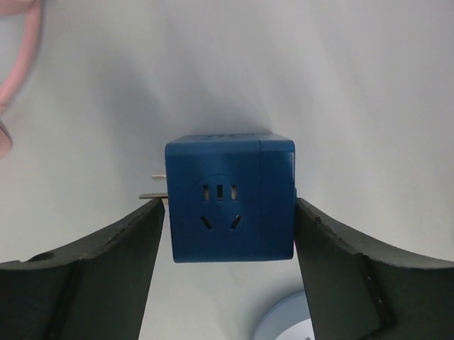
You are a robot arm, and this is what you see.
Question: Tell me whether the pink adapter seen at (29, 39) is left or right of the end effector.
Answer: Left

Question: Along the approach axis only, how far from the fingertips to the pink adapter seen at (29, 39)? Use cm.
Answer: Roughly 8.2 cm

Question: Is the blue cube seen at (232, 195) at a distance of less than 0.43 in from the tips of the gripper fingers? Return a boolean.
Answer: False

